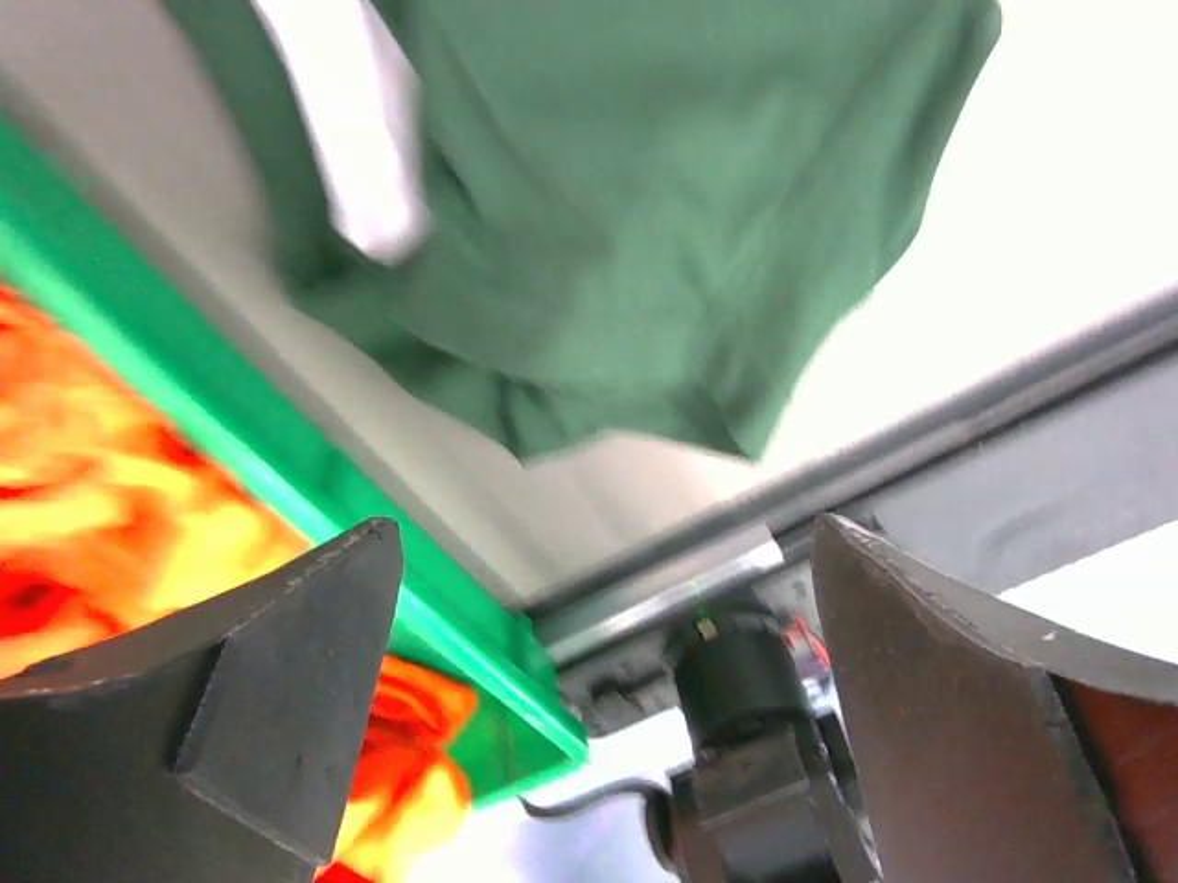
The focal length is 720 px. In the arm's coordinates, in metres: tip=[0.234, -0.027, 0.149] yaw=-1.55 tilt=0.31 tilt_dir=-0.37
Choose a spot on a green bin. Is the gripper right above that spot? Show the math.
Green bin: pixel (63, 256)
Where the gripper would land: (572, 356)
Error right in the picture ~ -0.133 m
Error up in the picture ~ 0.040 m
Picture right, in the arm's axes = (cos(yaw), sin(yaw)) = (cos(-1.55), sin(-1.55)) = (0.021, -1.000)
Picture up, in the arm's axes = (-sin(yaw), cos(yaw)) = (1.000, 0.021)
Move = error right * picture right + error up * picture up = -0.133 * (0.021, -1.000) + 0.040 * (1.000, 0.021) = (0.037, 0.134) m
Goal = tip + move = (0.234, -0.027) + (0.037, 0.134) = (0.271, 0.107) m
Length of the move = sqrt(0.037**2 + 0.134**2) = 0.139 m
Lined up (within 0.02 m)? 0.139 >= 0.02, so no
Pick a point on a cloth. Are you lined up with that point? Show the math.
Cloth: pixel (672, 188)
Where the gripper would land: (572, 356)
Error right in the picture ~ 0.032 m
Error up in the picture ~ 0.044 m
Picture right, in the arm's axes = (cos(yaw), sin(yaw)) = (cos(-1.55), sin(-1.55)) = (0.021, -1.000)
Picture up, in the arm's axes = (-sin(yaw), cos(yaw)) = (1.000, 0.021)
Move = error right * picture right + error up * picture up = 0.032 * (0.021, -1.000) + 0.044 * (1.000, 0.021) = (0.045, -0.031) m
Goal = tip + move = (0.234, -0.027) + (0.045, -0.031) = (0.279, -0.058) m
Length of the move = sqrt(0.045**2 + (-0.031)**2) = 0.055 m
Lined up (within 0.02 m)? 0.055 >= 0.02, so no
